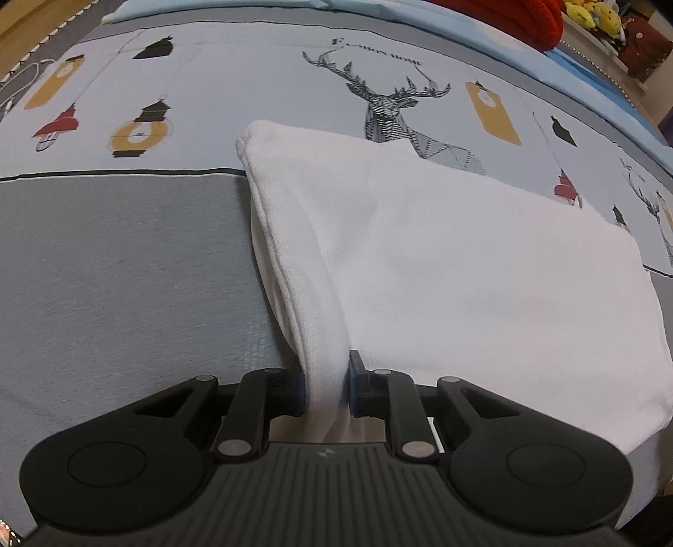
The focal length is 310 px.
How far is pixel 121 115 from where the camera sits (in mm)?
231

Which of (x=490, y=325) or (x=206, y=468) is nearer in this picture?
(x=206, y=468)

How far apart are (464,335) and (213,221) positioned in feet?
0.604

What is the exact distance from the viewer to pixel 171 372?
0.539ft

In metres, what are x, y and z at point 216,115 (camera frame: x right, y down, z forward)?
(-0.101, -0.150, 0.242)

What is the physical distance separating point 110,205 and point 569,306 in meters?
0.385

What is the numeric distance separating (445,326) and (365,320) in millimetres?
54

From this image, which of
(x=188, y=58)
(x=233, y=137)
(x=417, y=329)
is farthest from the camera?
(x=188, y=58)

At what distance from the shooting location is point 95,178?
7.95 inches

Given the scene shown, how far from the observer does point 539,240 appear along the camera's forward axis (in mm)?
227

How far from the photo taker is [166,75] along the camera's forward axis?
26.1cm

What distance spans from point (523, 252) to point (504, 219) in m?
0.032

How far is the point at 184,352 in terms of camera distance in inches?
6.69

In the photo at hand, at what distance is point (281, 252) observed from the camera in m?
0.154

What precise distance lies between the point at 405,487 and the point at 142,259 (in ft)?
0.670

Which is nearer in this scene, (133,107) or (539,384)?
(539,384)

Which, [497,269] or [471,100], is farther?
[471,100]

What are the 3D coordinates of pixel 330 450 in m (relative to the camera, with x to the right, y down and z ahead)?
(0.000, 0.037, 0.062)

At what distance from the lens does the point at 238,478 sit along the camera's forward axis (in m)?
0.051

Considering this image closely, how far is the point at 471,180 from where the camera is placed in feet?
0.768

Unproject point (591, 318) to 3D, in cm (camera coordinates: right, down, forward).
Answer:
(23.8, 3.4, 20.8)

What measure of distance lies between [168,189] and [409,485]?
23.6 cm

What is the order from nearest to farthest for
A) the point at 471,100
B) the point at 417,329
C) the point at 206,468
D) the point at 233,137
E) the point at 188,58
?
the point at 206,468 < the point at 417,329 < the point at 233,137 < the point at 188,58 < the point at 471,100
